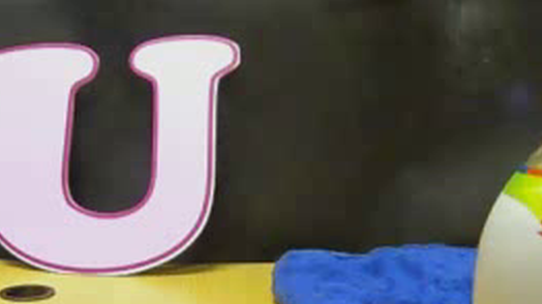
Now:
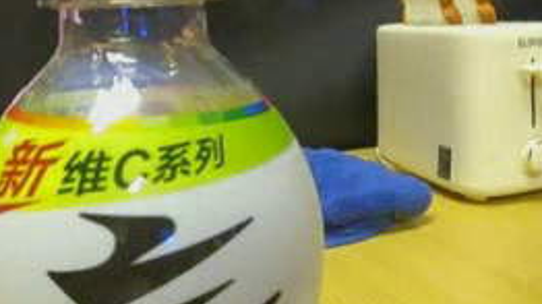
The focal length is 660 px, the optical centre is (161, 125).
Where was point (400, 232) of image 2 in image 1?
out of view
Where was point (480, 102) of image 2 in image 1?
out of view
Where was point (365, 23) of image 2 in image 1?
out of view
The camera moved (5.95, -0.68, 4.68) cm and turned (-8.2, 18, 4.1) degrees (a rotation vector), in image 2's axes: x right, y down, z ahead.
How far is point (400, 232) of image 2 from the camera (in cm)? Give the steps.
Match in image 1: out of view, so can't triangulate
Depth ≈ 44.7 cm
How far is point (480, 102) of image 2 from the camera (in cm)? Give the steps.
Match in image 1: out of view, so can't triangulate
Depth ≈ 47.4 cm
